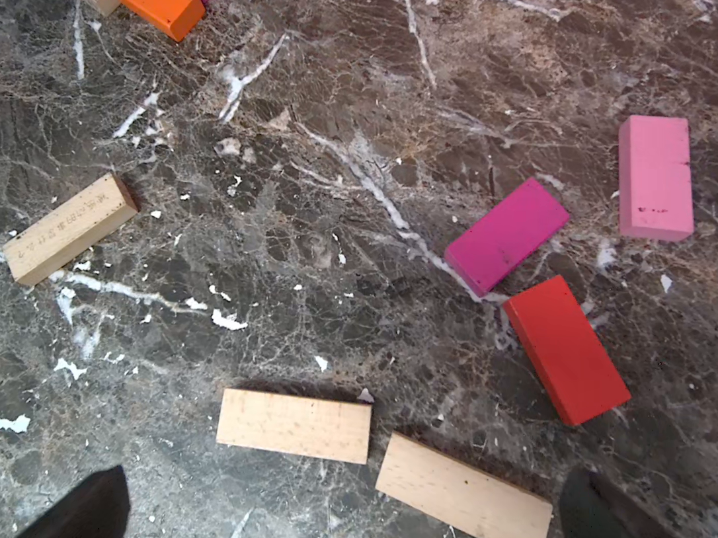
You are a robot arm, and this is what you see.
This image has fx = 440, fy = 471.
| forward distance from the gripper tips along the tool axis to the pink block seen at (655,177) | 6.2 inches. |
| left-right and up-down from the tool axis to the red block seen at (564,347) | Right: 4.2 inches / down: 2.0 inches. |
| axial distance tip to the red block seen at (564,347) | 4.2 inches. |
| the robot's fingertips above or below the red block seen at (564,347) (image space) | Below. |
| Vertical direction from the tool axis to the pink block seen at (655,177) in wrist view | Up. |
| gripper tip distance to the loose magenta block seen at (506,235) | 6.7 inches. |
